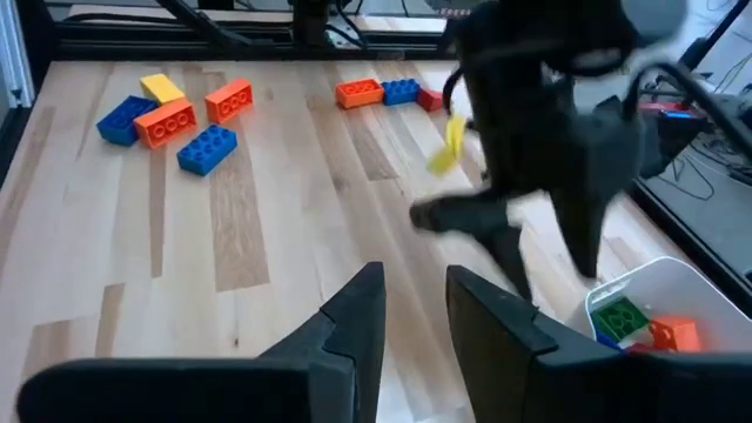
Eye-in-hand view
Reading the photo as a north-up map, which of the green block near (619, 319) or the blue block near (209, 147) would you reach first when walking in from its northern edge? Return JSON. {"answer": "the blue block"}
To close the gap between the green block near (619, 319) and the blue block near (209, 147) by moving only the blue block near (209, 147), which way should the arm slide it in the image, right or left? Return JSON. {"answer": "right"}
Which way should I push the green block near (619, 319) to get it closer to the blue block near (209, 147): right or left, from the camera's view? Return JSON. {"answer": "left"}
